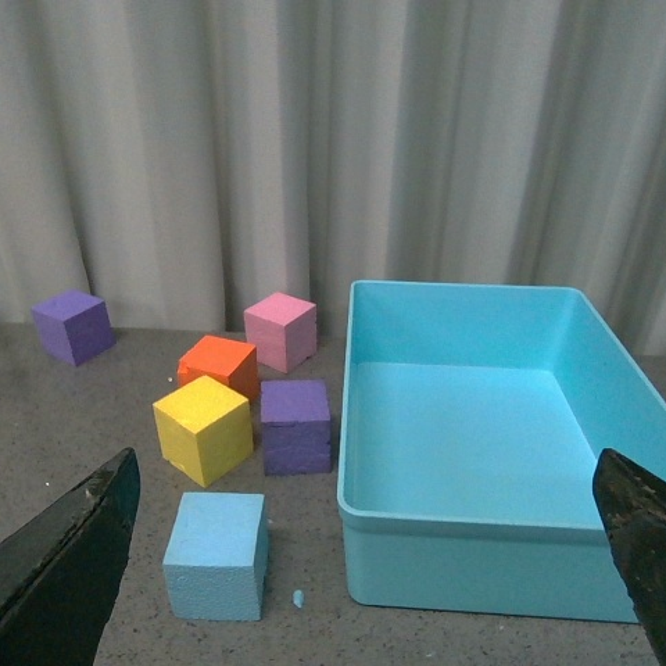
(1) Is the purple block located at (299, 425) too wide relative to a 9 cm gripper opening? Return JSON.
Solution: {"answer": false}
(2) In the camera image, is the smooth blue block located at (217, 554) up or down from the purple block located at (299, 425)? Return JSON.
Solution: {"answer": "down"}
(3) the spot where the smooth blue block located at (217, 554) is: what camera-relative move (left/right, up/down, forward/back) gets the yellow block located at (203, 426) there? (in cm) Count right and down and forward as positive. Return JSON.
Solution: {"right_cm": 2.7, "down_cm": 6.7, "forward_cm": -9.5}
